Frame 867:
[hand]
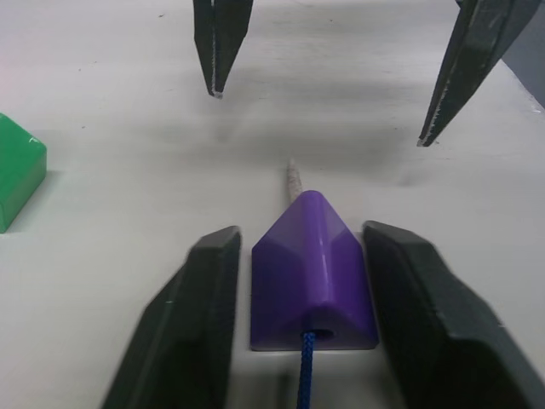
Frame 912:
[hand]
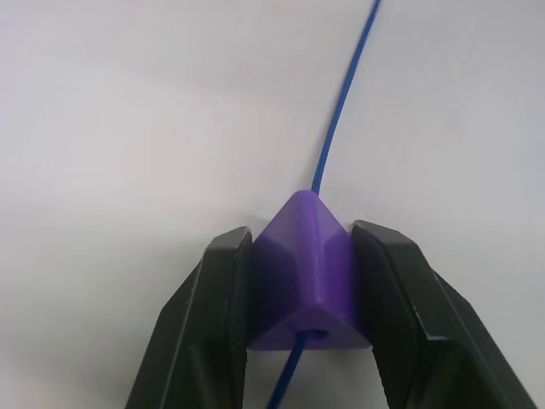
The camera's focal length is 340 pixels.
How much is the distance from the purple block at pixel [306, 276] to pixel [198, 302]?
0.022 meters

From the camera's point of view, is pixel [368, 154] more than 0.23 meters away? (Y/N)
N

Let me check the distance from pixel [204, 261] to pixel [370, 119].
0.085 meters

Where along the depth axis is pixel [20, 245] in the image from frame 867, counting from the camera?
0.108 meters

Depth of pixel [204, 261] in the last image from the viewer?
0.072 meters

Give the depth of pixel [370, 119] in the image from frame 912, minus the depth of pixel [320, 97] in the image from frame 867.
-0.031 meters

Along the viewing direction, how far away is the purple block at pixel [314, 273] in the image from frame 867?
0.072 meters

